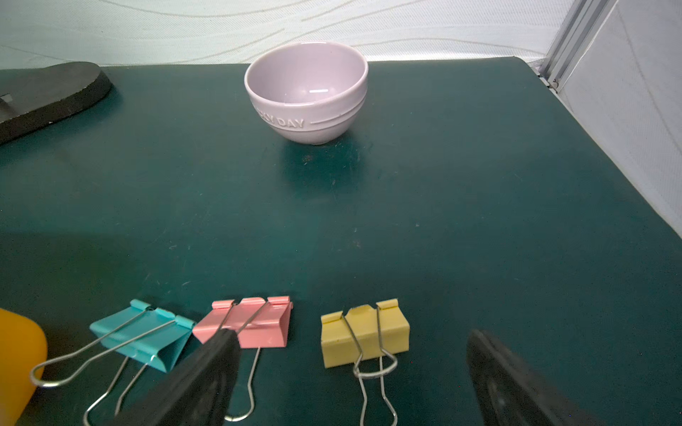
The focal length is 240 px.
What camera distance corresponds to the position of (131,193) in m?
0.232

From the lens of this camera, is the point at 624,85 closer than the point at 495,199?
No

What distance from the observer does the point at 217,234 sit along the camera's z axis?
0.203 meters

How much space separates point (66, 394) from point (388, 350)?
0.619ft

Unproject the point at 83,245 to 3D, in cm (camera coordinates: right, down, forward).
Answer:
(-21.9, 2.9, 19.7)

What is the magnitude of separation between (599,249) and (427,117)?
0.654 feet

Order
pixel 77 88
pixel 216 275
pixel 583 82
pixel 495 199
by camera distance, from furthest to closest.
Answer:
pixel 583 82, pixel 77 88, pixel 495 199, pixel 216 275

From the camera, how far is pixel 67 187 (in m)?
0.238

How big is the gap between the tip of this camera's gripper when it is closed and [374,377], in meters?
0.065

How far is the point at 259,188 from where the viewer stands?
233 mm

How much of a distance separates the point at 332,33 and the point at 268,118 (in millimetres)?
237

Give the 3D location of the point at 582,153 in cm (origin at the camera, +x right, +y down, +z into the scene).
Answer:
(25.1, -5.5, 25.6)

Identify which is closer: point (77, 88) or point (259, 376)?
point (259, 376)

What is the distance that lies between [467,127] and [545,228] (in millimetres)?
135

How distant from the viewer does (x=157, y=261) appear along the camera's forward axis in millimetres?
188

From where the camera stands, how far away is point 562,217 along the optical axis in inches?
8.14

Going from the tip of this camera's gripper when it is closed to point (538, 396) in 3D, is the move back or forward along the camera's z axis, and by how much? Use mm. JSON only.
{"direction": "back", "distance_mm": 38}

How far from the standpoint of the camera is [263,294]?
6.76 inches

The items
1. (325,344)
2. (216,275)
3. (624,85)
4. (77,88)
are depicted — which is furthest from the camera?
(77,88)

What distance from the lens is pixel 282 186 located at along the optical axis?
234 millimetres

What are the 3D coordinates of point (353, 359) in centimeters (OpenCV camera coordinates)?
(0.3, 8.3, 14.1)

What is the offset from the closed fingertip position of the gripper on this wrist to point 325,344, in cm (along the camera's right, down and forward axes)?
(-1.3, 2.1, 3.9)

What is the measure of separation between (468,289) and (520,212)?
0.298ft

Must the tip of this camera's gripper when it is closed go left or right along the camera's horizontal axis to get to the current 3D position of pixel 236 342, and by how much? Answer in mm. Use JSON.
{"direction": "left", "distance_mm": 41}

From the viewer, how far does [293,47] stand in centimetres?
25.9

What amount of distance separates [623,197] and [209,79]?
52.2 centimetres

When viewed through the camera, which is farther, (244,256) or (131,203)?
(131,203)
